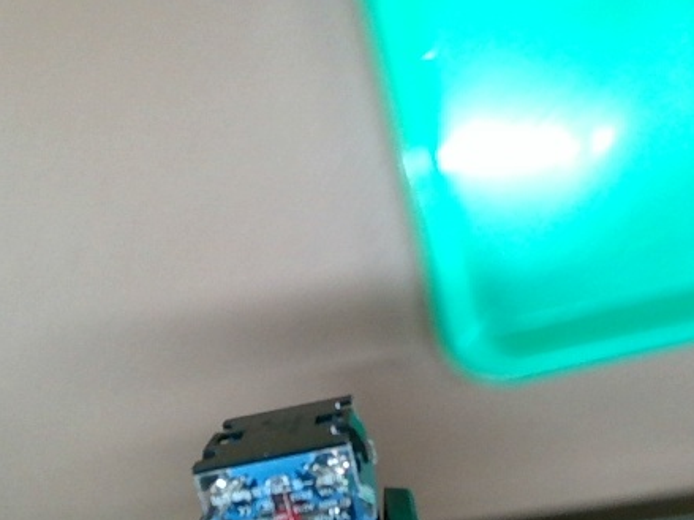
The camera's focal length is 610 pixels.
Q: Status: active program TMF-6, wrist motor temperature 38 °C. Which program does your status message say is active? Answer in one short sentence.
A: The active program is TMF-6.
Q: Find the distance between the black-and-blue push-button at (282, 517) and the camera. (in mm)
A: ~117 millimetres
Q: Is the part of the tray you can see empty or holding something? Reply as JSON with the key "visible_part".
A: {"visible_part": "empty"}
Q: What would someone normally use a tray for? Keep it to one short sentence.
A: A tray is normally used for holding or carrying items together.
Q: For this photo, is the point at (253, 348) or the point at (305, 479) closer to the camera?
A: The point at (305, 479)
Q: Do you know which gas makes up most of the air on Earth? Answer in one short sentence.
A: Nitrogen makes up most of the air on Earth.
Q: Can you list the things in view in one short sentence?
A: I can see part of a shiny green tray and a black and blue object with a clear section, on a greyish-beige surface.
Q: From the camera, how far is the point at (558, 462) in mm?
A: ~289 millimetres
